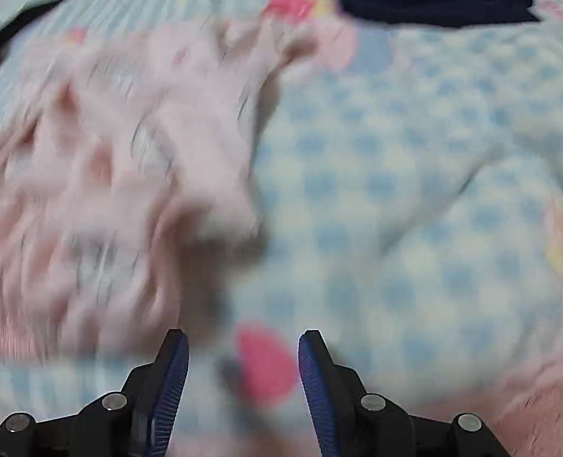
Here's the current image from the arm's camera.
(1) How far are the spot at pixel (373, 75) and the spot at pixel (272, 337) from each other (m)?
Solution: ~0.183 m
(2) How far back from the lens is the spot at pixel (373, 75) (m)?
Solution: ~0.211 m
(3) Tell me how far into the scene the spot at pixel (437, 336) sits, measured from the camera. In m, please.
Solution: ~0.131 m
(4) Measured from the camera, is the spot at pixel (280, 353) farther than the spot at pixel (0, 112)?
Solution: no
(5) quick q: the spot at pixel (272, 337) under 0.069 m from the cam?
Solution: no
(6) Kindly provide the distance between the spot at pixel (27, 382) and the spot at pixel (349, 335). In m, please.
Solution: ~0.180 m
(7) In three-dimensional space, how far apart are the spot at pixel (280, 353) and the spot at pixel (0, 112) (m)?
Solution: ~0.401 m
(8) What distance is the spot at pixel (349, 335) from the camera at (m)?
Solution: ~0.136 m
